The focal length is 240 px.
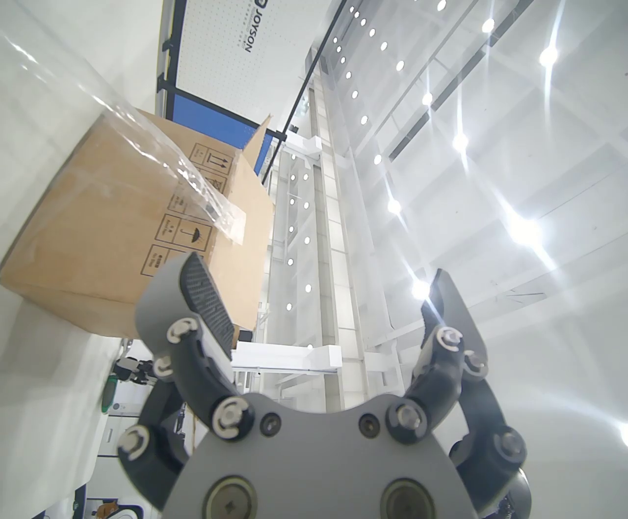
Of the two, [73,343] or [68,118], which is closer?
[68,118]

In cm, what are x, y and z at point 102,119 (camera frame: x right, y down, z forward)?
(-25.2, -16.2, 25.2)

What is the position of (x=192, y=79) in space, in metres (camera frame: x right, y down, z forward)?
(-1.086, -1.517, 1.891)

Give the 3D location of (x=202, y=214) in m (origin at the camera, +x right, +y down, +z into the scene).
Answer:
(-0.130, -0.050, 0.256)

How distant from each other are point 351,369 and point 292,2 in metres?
7.628

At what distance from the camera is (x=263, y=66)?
1.842 metres

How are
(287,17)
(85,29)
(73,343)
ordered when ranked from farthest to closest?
(287,17) → (73,343) → (85,29)

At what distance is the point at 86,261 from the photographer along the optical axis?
200mm

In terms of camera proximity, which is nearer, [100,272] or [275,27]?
[100,272]

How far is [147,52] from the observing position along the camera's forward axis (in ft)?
1.015

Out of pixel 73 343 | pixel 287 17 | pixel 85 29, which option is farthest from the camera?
pixel 287 17

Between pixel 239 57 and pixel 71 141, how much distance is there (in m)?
2.189

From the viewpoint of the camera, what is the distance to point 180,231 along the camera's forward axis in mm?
242

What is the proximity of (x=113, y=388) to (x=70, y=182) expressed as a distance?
543 mm

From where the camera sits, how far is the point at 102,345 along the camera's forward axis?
1.483 ft

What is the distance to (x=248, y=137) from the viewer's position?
230.1 cm

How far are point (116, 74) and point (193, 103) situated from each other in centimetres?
231.4

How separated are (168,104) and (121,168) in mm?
2517

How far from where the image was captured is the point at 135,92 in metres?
0.319

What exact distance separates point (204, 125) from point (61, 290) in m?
2.556

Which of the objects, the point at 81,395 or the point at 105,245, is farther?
the point at 81,395

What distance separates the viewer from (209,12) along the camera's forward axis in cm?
154.8

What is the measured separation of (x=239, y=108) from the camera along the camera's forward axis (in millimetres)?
2091
